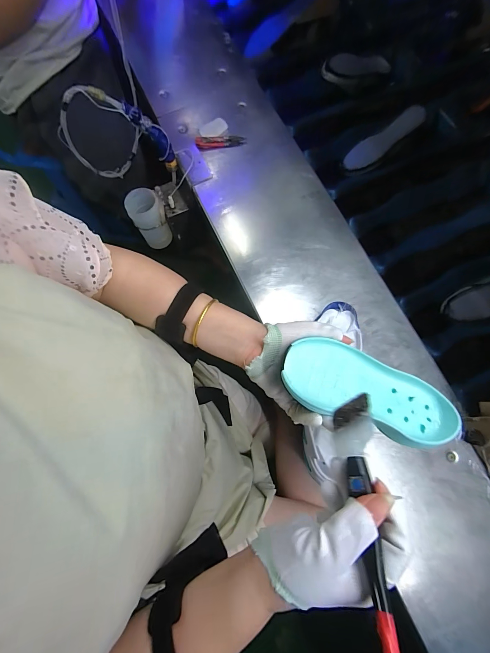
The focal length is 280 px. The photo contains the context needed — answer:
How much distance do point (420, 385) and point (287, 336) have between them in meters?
0.153

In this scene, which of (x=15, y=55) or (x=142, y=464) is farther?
(x=15, y=55)

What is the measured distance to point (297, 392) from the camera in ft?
0.949

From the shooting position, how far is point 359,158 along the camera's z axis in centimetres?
63.8

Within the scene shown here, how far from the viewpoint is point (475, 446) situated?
0.446 meters

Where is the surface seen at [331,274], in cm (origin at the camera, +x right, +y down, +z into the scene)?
(15.7, -9.4, 52.8)

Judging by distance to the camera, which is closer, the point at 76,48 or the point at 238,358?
the point at 238,358

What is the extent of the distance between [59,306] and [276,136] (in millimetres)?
601

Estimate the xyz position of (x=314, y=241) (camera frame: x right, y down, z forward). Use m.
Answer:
(0.128, -0.159, 0.546)

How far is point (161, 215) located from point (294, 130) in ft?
1.169

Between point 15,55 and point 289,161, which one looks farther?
point 15,55

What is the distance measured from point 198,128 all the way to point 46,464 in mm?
682

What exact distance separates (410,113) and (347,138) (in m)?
0.120

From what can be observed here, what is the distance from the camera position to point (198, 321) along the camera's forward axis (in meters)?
0.320

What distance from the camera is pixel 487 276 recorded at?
0.552 meters

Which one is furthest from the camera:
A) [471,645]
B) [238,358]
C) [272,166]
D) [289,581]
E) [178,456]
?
[272,166]

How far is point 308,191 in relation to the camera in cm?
57.5

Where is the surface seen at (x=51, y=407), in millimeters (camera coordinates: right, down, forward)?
(-114, 48, 162)

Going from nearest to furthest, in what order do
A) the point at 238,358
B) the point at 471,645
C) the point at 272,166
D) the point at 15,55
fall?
the point at 238,358
the point at 471,645
the point at 272,166
the point at 15,55

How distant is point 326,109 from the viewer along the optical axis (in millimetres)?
699

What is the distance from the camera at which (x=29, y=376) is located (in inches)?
6.20

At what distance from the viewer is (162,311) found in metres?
0.325

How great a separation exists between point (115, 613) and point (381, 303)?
1.707 feet
